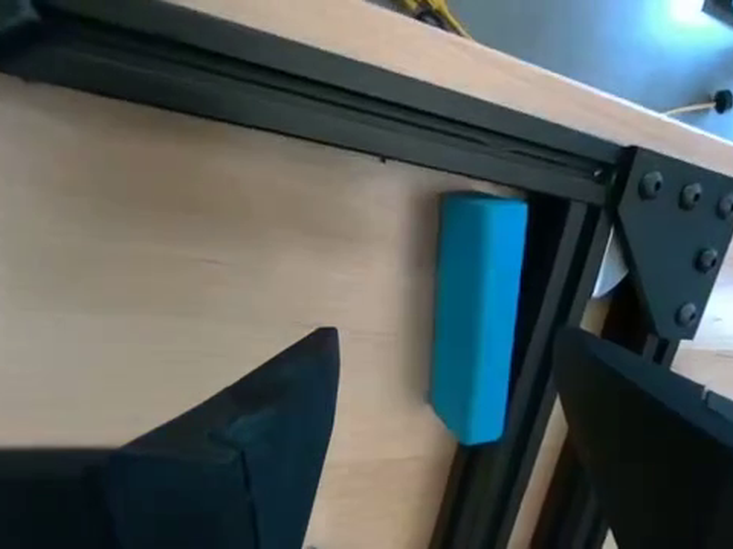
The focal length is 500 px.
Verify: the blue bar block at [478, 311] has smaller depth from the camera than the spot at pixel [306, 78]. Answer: no
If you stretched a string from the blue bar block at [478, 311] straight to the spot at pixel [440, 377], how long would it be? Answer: Best guess: 1.3 inches.
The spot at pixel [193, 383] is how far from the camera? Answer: About 5.6 inches.
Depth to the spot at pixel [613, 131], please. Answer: It's 6.6 inches away.
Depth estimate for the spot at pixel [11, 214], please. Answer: Roughly 4.6 inches.
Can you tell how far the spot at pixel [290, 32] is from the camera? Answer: Somewhere near 4.9 inches.
